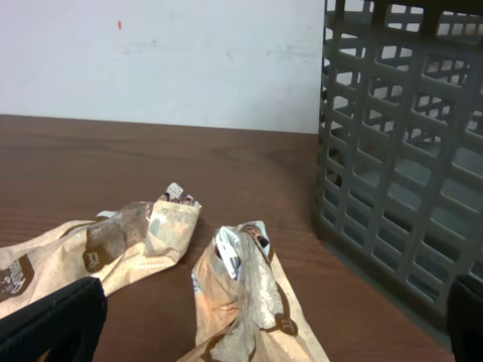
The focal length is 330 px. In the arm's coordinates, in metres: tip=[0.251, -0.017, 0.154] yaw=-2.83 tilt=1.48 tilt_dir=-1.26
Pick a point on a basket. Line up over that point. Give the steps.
Basket: at (449, 184)
Going straight down, the gripper lands: below the image
Offset right in the image ≈ 0.129 m
Offset up in the image ≈ 0.121 m
Image right, in the arm's axes = (cos(yaw), sin(yaw)) = (cos(-2.83), sin(-2.83)) = (-0.952, -0.307)
Image up, in the arm's axes = (-sin(yaw), cos(yaw)) = (0.307, -0.952)
Move = offset right × image right + offset up × image up = 0.129 × (-0.952, -0.307) + 0.121 × (0.307, -0.952) = (-0.086, -0.155) m
Target = tip + move = (0.251, -0.017) + (-0.086, -0.155) = (0.165, -0.172) m
Length of the move = √((-0.086)² + (-0.155)²) = 0.177 m
Lined up before moving (within 0.02 m)? 0.177 ≥ 0.02, so no
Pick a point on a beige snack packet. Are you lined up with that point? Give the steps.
Beige snack packet: at (254, 328)
Going straight down, the gripper lands: below the image
Offset right in the image ≈ 0.007 m
Offset up in the image ≈ 0.084 m
Image right, in the arm's axes = (cos(yaw), sin(yaw)) = (cos(-2.83), sin(-2.83)) = (-0.952, -0.307)
Image up, in the arm's axes = (-sin(yaw), cos(yaw)) = (0.307, -0.952)
Move = offset right × image right + offset up × image up = 0.007 × (-0.952, -0.307) + 0.084 × (0.307, -0.952) = (0.019, -0.082) m
Target = tip + move = (0.251, -0.017) + (0.019, -0.082) = (0.270, -0.099) m
Length of the move = √(0.019² + (-0.082)²) = 0.084 m
Lined up (within 0.02 m)? 0.084 ≥ 0.02, so no
